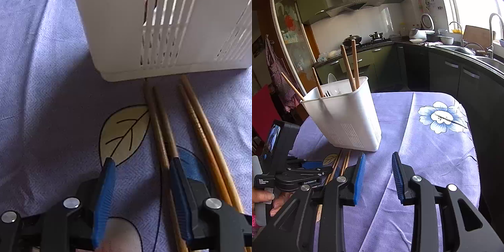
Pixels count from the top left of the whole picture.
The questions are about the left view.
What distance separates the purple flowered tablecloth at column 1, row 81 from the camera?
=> 0.157 m
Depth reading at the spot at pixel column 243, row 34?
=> 0.103 m
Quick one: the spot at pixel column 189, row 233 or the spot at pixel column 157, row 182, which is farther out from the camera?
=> the spot at pixel column 157, row 182
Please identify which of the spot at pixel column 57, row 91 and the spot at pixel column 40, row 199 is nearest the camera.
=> the spot at pixel column 40, row 199
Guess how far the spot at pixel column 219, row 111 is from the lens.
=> 0.142 m
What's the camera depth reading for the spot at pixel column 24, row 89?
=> 0.152 m
